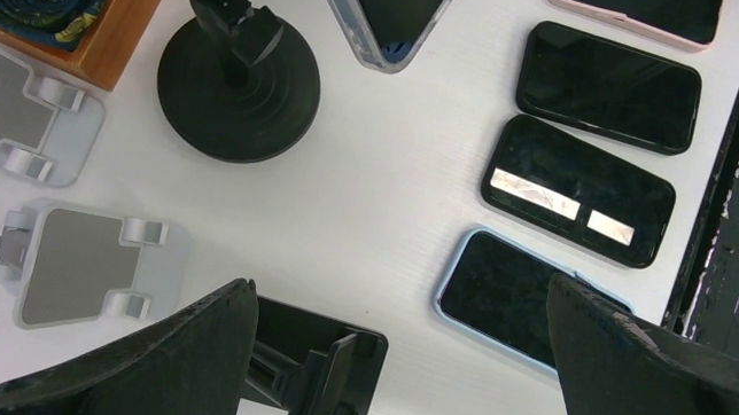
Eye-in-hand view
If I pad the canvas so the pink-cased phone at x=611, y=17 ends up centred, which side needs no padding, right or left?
Left.
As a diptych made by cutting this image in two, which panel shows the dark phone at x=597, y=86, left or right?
Right.
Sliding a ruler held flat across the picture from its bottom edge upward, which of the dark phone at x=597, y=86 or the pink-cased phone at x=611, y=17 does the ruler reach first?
The dark phone.
